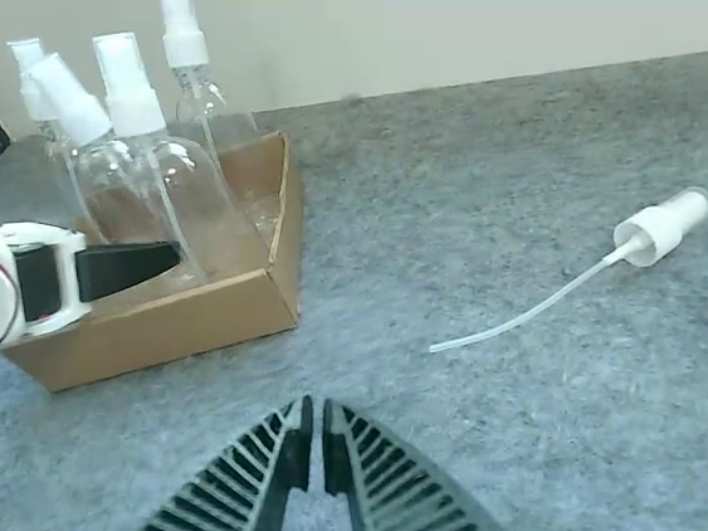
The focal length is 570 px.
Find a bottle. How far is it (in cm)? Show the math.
Position in the image: (174, 173)
Endpoints: (135, 182), (194, 143)
Span in the image = √((194 − 135)² + (182 − 143)²) = 71 px
Physical span ≈ 3.4 cm
Depth = focal length × physical span ÷ span in the image = 570 × 3.4 ÷ 71 = 27.3 cm
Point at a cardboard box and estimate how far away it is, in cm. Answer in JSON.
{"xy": [253, 305], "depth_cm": 28.0}
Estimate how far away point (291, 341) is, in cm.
29.0
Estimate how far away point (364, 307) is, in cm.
29.0
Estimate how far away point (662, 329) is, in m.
0.228
